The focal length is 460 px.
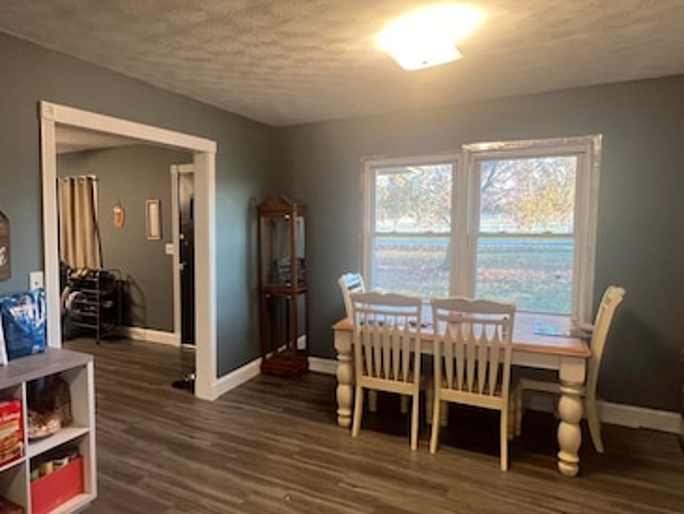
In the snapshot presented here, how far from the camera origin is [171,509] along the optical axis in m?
2.15

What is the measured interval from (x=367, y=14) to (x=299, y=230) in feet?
8.43

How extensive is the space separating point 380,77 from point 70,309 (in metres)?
4.52

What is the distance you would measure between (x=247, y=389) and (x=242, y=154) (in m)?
2.05

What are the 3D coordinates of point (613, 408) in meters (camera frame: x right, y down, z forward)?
(1.84, 1.08, 3.73)

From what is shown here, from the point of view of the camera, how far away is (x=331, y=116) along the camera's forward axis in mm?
4189

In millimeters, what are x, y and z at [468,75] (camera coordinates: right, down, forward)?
(747, -1162, 3216)

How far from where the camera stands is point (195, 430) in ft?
9.90

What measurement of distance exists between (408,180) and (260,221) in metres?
1.37

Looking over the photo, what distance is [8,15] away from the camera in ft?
5.90

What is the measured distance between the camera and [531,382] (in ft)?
11.3

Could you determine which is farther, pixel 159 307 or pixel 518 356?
pixel 159 307

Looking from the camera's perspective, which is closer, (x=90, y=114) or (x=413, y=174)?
(x=90, y=114)

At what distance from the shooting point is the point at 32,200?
6.94 ft

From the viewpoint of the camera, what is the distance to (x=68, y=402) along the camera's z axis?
82.1 inches

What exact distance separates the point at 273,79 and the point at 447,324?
189cm

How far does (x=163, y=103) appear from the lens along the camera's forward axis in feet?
9.87

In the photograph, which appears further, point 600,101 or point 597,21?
point 600,101

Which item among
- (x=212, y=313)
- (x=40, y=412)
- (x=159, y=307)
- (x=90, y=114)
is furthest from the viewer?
(x=159, y=307)

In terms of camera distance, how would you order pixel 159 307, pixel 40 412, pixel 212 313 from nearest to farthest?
1. pixel 40 412
2. pixel 212 313
3. pixel 159 307

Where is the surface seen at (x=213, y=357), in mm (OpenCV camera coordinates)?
(-1070, 820, 3580)

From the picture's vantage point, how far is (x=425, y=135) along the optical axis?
407cm

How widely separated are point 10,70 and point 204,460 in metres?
2.38
